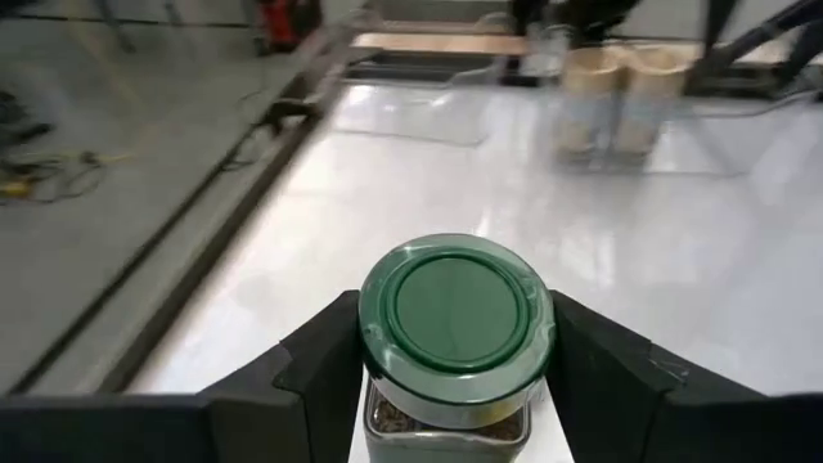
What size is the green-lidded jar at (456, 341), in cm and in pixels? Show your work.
Real size ≈ 4.3 cm
Edges: (456, 234), (456, 428)
Apparent size = 428 − 234 = 194 px
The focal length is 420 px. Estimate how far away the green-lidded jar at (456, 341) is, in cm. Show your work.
Distance from the camera = focal length × real size / apparent size = 420 × 4.3 / 194 = 9.3 cm
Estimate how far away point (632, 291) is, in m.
0.379
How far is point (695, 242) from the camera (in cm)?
40.9
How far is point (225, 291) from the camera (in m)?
0.423
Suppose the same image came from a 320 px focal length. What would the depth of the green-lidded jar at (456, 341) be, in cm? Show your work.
Distance from the camera = focal length × real size / apparent size = 320 × 4.3 / 194 = 7.1 cm
